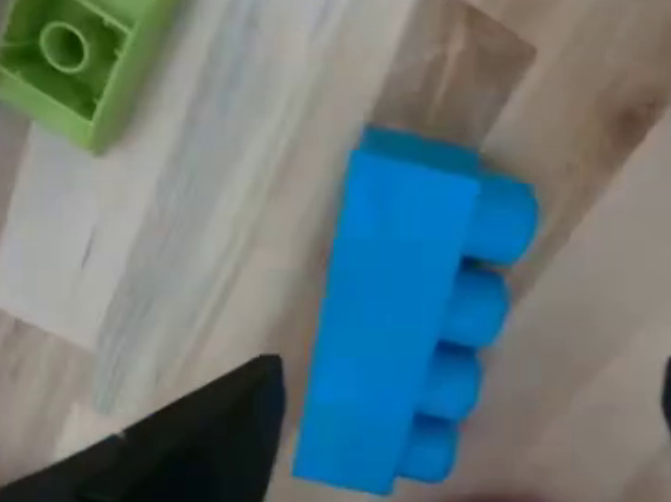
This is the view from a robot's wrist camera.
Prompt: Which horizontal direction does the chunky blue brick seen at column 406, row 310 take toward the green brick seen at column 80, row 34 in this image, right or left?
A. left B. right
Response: A

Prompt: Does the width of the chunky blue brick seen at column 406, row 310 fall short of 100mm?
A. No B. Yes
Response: B

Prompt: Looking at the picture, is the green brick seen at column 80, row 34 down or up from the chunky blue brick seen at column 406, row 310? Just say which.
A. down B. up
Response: B

